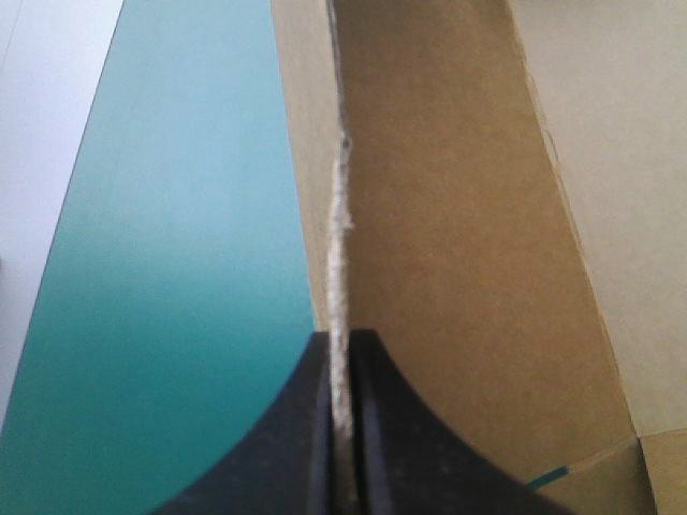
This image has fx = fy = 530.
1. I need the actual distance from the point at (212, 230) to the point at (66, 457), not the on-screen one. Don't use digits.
Twenty-three centimetres
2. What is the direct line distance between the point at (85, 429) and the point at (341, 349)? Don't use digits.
Forty-two centimetres
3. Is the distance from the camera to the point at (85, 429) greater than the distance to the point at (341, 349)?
Yes
